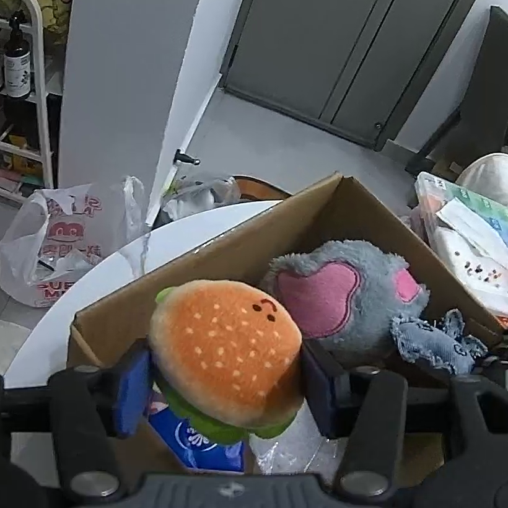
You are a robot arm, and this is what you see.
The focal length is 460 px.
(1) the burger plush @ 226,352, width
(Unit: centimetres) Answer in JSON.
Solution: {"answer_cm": 4.3}
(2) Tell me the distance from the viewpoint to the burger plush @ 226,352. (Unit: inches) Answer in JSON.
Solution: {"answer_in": 5.1}
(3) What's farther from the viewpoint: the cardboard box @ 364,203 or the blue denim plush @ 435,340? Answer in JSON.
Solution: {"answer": "cardboard box"}
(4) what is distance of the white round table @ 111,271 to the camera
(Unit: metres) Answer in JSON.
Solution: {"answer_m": 0.312}
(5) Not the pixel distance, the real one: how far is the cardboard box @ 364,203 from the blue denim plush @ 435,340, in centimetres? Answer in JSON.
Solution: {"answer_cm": 10.2}
